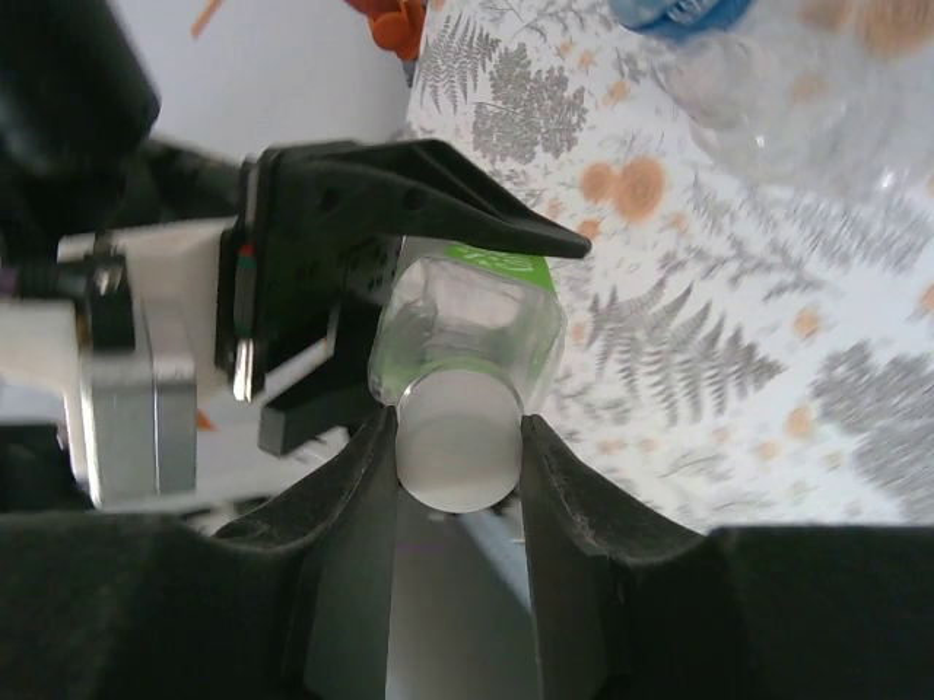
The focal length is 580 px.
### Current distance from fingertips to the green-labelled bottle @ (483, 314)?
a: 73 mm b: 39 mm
b

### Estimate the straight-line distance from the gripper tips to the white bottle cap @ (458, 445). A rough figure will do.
11 mm

